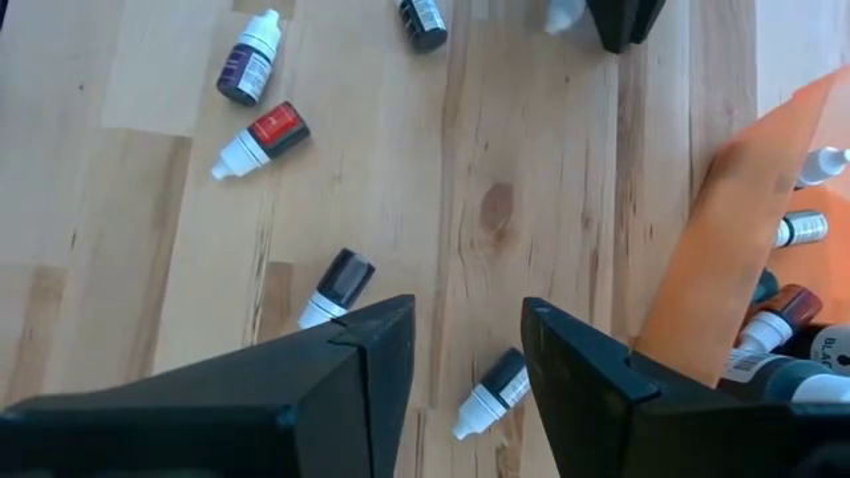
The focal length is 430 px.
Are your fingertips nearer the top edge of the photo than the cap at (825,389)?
yes

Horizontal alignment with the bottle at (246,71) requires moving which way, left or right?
left

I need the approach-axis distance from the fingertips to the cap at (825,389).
0.6 in

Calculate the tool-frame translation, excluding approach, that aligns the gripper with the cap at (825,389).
4.5 in right / 1.5 in down

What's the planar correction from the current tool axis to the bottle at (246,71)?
3.8 in left / 2.3 in up

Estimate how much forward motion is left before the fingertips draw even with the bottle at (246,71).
4.6 in

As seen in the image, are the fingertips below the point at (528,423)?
no

